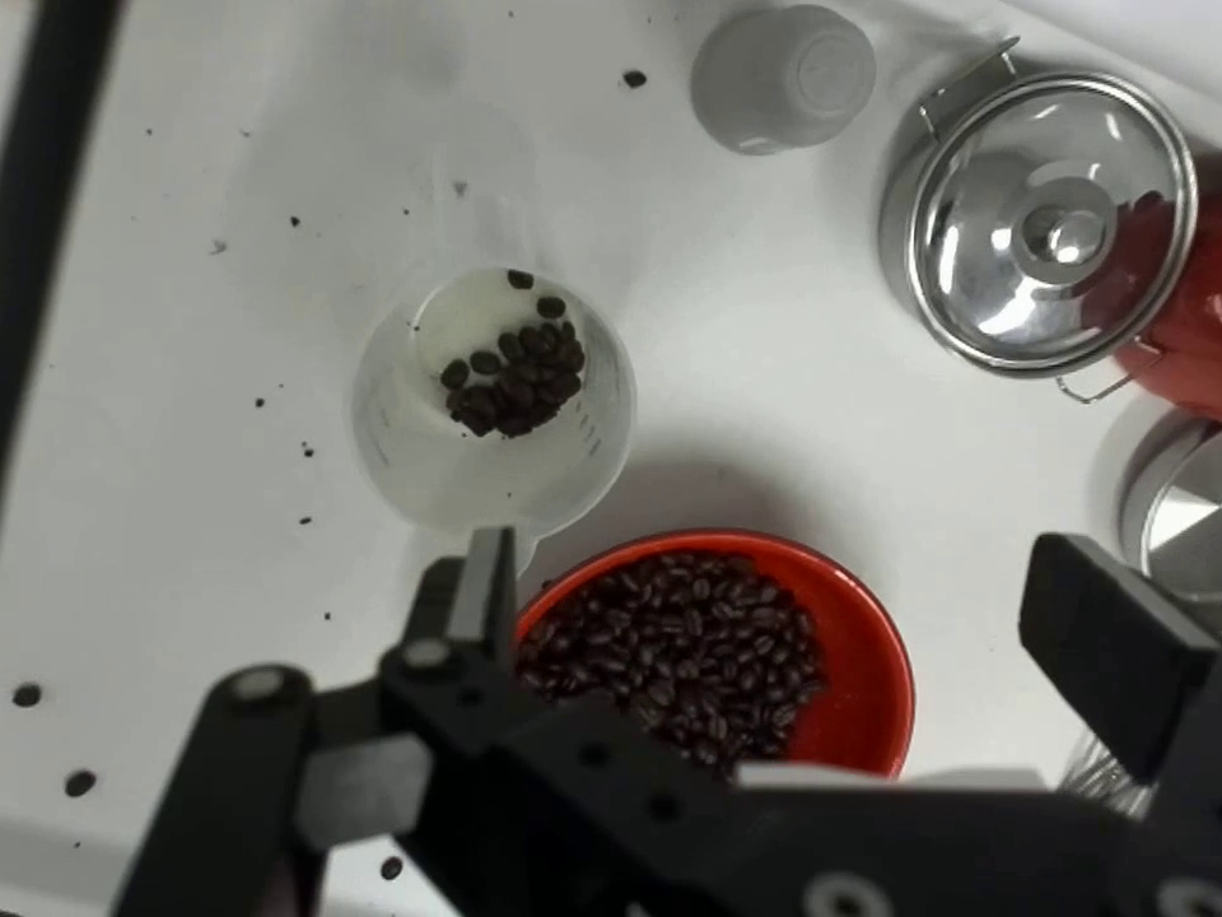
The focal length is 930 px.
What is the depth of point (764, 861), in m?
0.076
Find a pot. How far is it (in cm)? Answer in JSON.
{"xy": [1039, 201], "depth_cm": 29.9}
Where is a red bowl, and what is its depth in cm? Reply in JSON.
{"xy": [852, 730], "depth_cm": 38.3}
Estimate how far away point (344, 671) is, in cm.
38.5
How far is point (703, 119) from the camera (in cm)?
32.0
